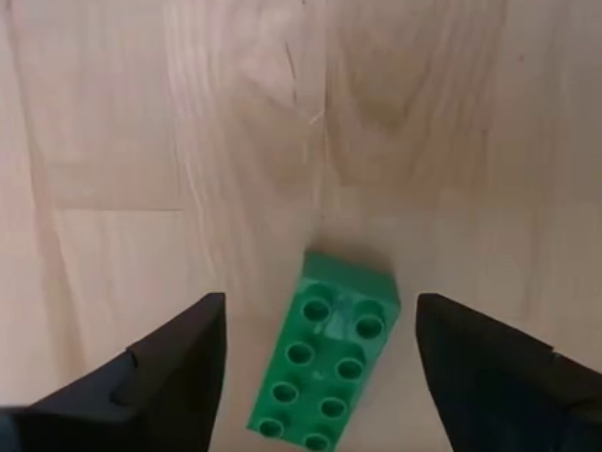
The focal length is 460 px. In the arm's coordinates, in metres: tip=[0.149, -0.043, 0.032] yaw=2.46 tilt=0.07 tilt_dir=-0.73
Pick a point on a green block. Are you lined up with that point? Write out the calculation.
Green block: at (345, 307)
Spot straight below the gripper: (319, 279)
Gap right in the image ≈ 0.008 m
Gap up in the image ≈ -0.009 m
Image right, in the arm's axes = (cos(yaw), sin(yaw)) = (cos(2.46), sin(2.46)) = (-0.777, 0.630)
Image up, in the arm's axes = (-sin(yaw), cos(yaw)) = (-0.630, -0.777)
Move = gap right × image right + gap up × image up = 0.008 × (-0.777, 0.630) + (-0.009) × (-0.630, -0.777) = (-0.001, 0.012) m
Goal = tip + move = (0.149, -0.043) + (-0.001, 0.012) = (0.148, -0.031) m
Length of the move = √((-0.001)² + 0.012²) = 0.012 m
Lined up (within 0.02 m)? 0.012 < 0.02, so yes
